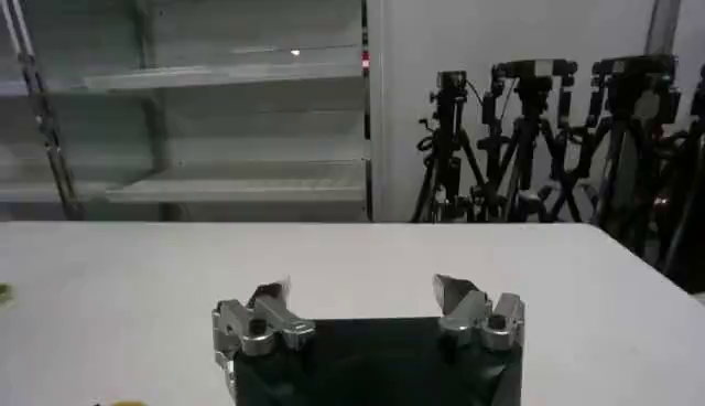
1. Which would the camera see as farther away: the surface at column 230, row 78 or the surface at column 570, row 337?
the surface at column 230, row 78
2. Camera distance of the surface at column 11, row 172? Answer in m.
1.57 metres
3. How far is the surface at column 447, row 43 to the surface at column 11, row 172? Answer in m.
1.94 metres
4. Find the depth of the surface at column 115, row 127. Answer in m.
1.45 metres
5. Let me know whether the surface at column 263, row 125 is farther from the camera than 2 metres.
nope
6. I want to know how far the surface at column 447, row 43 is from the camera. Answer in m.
1.45 metres
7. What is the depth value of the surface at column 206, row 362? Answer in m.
0.35 metres
